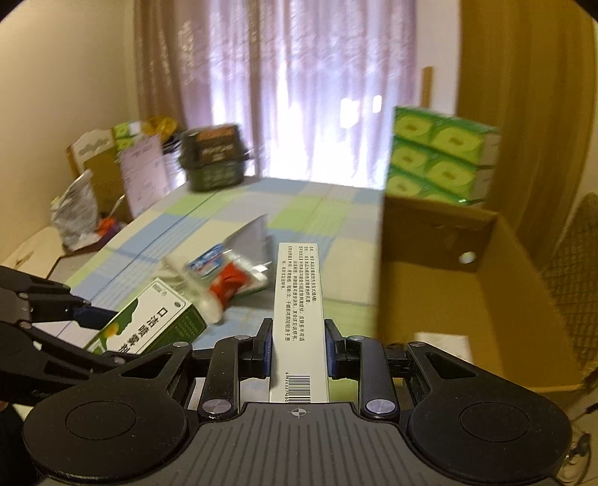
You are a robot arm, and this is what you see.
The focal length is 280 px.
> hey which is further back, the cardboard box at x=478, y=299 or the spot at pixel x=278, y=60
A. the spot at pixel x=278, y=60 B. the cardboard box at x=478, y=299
A
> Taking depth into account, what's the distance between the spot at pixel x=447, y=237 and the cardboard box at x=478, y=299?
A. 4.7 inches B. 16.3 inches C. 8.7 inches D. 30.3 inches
A
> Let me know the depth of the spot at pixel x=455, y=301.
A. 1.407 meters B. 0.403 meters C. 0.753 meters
B
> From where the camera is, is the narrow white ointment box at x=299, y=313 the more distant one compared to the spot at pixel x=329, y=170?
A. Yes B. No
B
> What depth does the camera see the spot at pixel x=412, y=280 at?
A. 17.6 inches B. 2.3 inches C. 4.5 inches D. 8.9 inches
A
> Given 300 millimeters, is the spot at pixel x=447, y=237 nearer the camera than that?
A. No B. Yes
A
